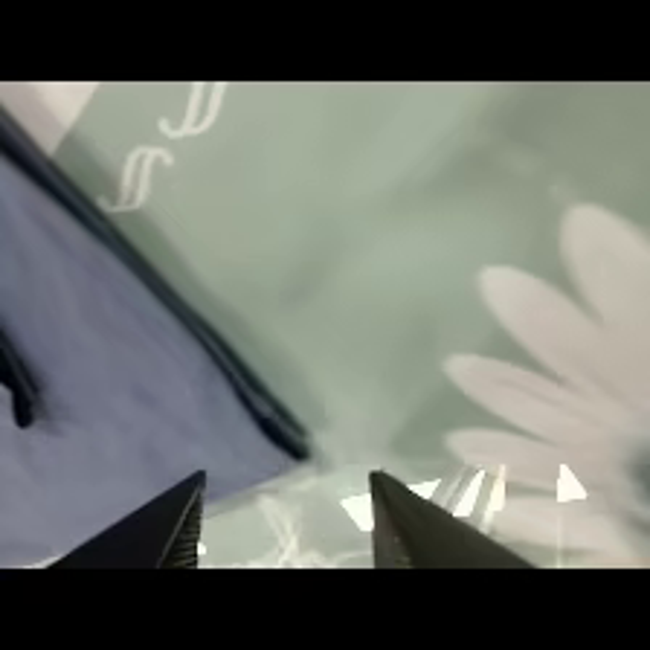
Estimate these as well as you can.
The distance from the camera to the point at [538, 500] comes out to 166 mm.
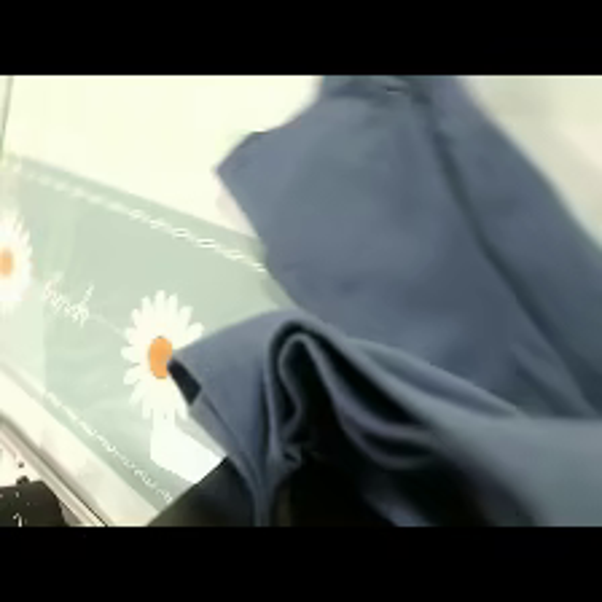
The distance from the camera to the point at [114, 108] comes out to 627 mm.
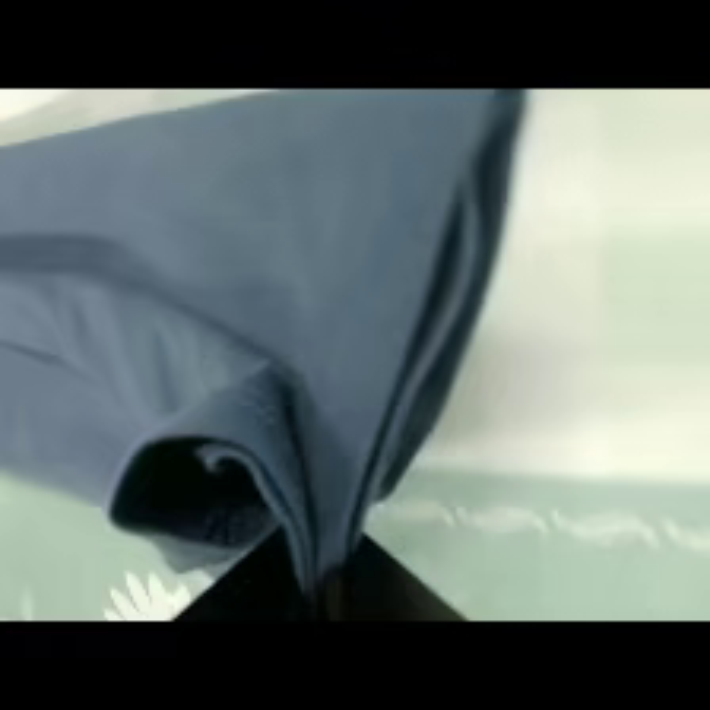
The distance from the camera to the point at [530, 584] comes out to 277 mm.
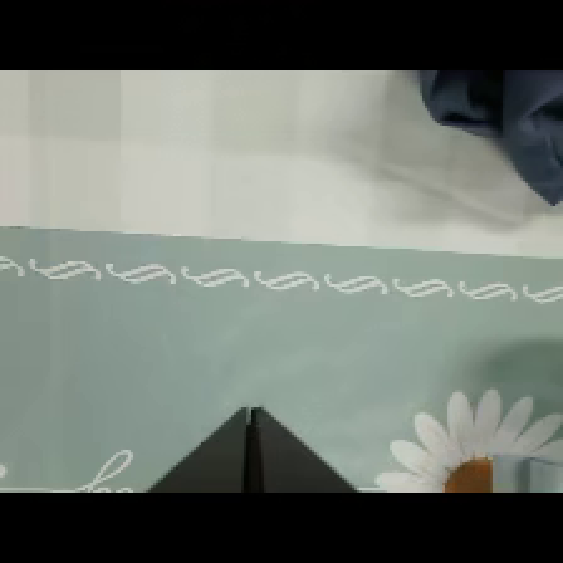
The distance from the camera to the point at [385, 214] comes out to 300 mm.
